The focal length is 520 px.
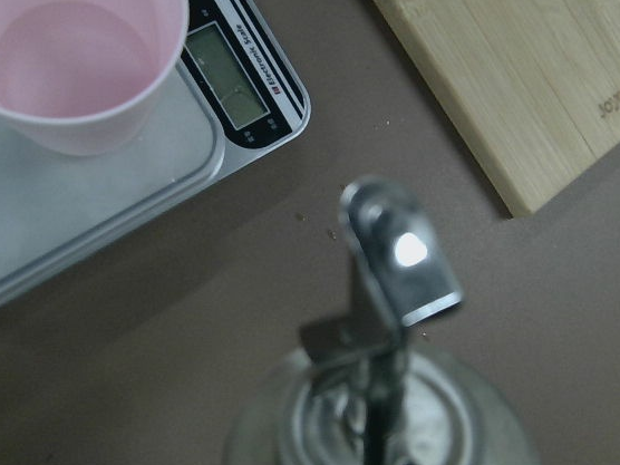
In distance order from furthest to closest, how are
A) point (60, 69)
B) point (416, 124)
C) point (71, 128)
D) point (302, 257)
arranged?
point (416, 124), point (302, 257), point (60, 69), point (71, 128)

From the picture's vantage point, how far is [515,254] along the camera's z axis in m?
0.326

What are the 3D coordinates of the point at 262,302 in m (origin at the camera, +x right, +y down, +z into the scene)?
(-0.026, 0.038, 0.281)

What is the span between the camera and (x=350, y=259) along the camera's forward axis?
29.1cm

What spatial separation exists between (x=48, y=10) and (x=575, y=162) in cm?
29.9

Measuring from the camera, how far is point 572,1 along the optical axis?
0.335 metres

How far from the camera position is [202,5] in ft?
0.867

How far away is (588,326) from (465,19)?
0.211 metres

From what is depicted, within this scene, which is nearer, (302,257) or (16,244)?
(16,244)

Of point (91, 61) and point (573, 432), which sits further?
point (573, 432)

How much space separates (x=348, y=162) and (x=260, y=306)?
97 mm

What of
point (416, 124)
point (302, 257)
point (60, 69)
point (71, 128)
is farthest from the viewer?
point (416, 124)

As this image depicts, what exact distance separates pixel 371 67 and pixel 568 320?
8.04 inches

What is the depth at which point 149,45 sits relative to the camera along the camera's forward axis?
20.9 centimetres

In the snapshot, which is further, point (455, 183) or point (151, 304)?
point (455, 183)

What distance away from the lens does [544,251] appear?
1.090 ft

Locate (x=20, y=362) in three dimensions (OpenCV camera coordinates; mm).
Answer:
(-139, 63, 247)

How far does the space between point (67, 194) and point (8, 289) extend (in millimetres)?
46

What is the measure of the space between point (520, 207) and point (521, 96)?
0.226 feet

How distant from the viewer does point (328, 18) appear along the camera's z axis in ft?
1.004

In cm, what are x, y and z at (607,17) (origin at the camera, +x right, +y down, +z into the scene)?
(19.7, -14.3, 34.2)

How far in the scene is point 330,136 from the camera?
0.983 feet

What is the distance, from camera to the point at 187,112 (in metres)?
0.242
